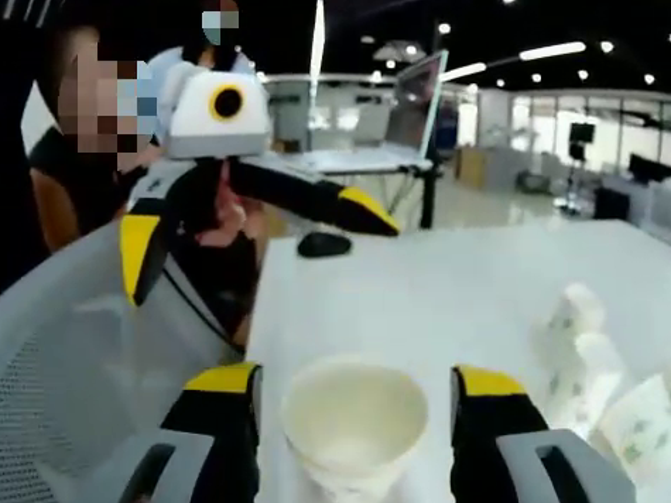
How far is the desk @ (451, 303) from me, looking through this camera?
37.5 cm
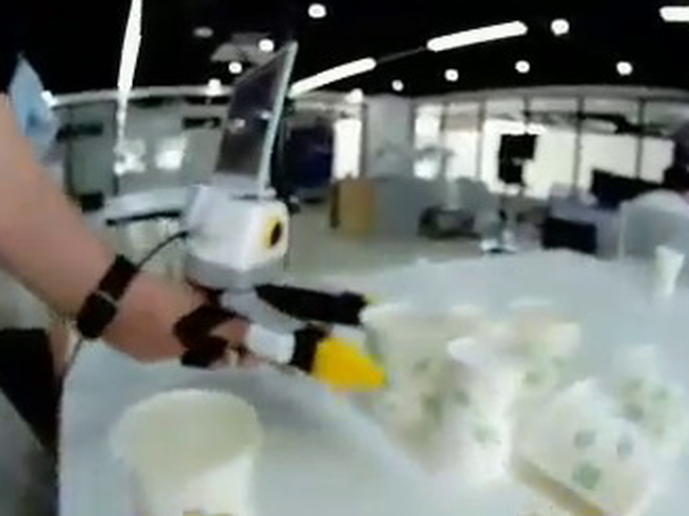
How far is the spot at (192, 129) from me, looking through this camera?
547.3 cm
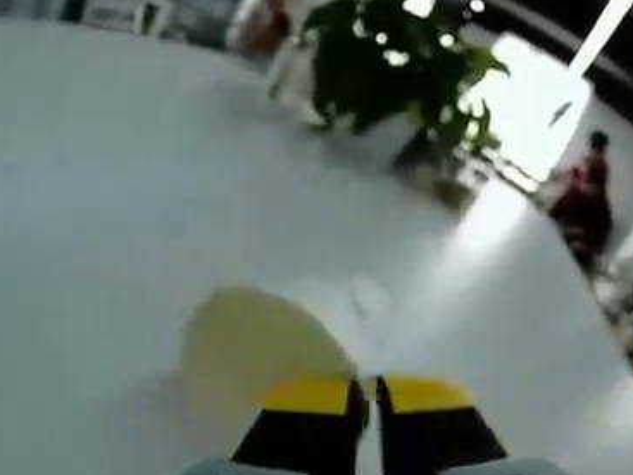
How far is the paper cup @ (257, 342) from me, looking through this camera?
10.8 cm
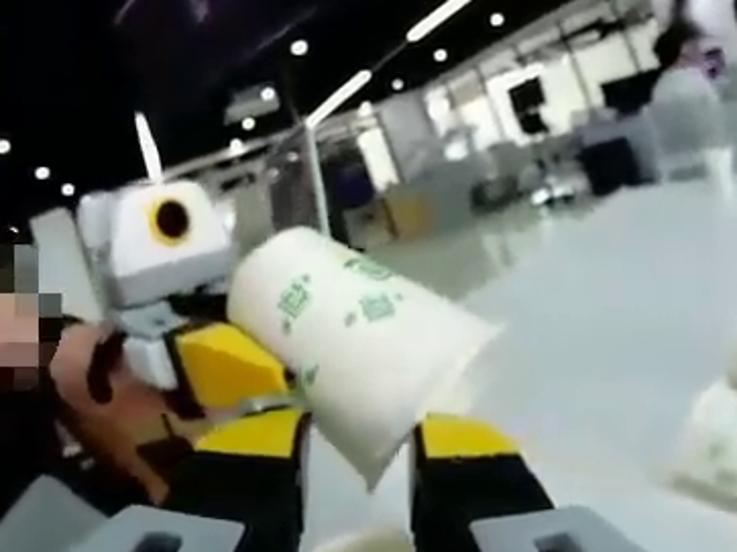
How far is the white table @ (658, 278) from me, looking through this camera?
53.3 cm
